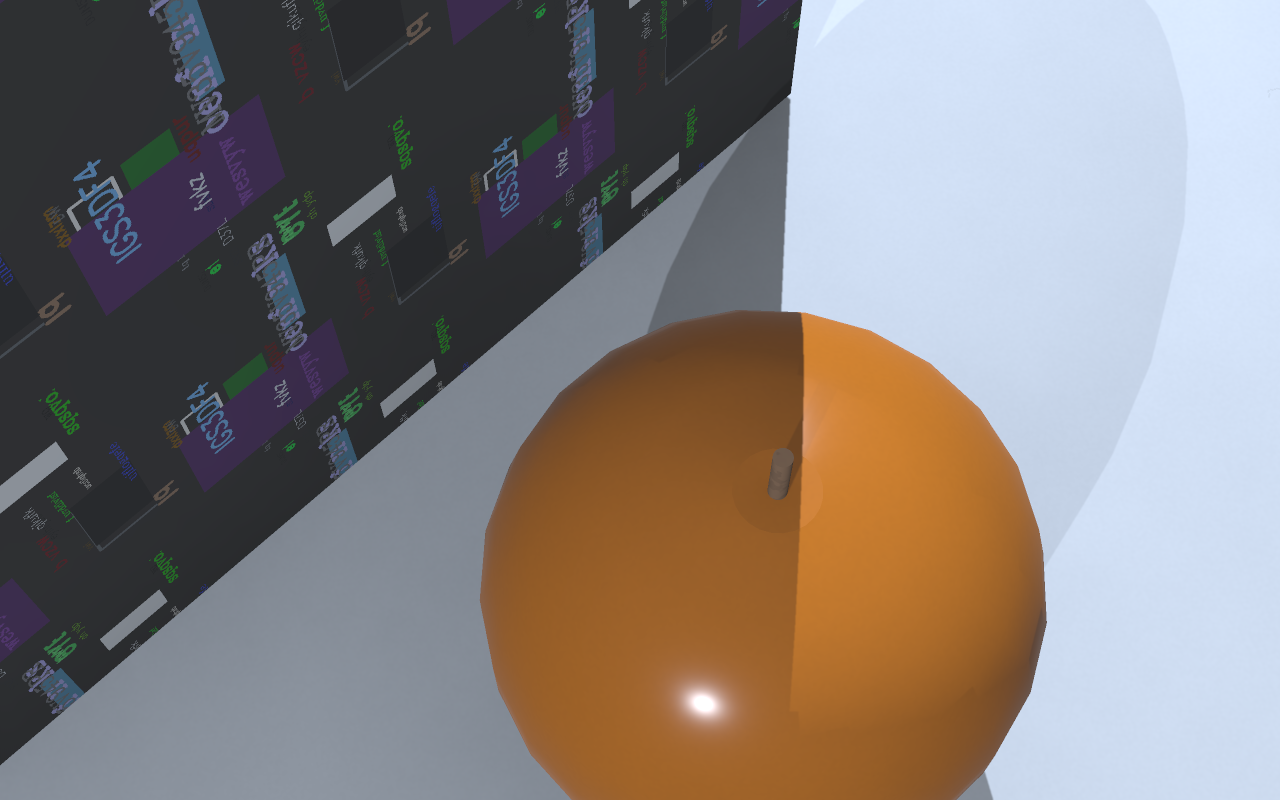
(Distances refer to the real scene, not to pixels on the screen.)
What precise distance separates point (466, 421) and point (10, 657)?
0.272ft

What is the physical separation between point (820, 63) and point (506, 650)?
0.145m

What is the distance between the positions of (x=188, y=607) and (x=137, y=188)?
4.14 inches

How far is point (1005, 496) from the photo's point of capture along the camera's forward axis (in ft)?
0.801

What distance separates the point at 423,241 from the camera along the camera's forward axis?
0.274 meters

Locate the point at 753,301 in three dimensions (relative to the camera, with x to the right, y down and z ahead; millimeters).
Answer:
(19, -17, 324)

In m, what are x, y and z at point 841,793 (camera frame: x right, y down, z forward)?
(0.025, 0.049, 0.233)

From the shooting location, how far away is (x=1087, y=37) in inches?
13.65

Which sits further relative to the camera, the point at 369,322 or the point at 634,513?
the point at 369,322

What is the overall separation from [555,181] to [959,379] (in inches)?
3.04

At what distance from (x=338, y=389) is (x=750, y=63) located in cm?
9.0

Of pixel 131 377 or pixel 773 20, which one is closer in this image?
pixel 131 377

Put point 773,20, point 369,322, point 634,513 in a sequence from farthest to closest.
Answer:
1. point 773,20
2. point 369,322
3. point 634,513

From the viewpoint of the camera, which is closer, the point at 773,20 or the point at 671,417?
the point at 671,417

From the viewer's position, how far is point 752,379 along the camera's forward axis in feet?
0.788

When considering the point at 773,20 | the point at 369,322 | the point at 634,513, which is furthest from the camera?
the point at 773,20

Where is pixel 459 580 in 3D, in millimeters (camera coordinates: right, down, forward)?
(-29, 29, 302)

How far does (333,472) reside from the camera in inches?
12.05

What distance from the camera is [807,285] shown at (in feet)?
1.066

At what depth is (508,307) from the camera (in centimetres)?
31.3

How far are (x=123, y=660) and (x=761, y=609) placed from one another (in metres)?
0.119

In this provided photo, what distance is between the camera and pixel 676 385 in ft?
0.794

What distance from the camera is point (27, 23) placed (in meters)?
0.182
